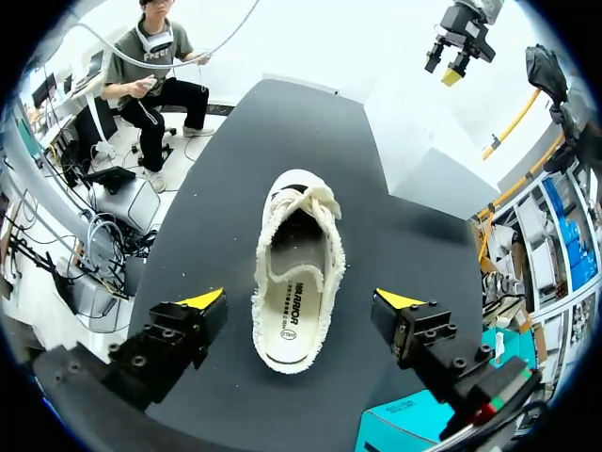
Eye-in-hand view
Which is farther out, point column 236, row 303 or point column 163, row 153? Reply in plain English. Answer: Point column 163, row 153 is further away.
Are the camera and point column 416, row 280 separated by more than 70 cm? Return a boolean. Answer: false
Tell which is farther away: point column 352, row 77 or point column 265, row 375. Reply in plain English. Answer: Point column 352, row 77 sits farther back.
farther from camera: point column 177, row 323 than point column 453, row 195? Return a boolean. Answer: false
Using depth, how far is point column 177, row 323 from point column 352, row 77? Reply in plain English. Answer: About 160.4 cm apart.
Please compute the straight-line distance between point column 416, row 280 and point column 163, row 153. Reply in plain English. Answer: Just about 165.6 cm.
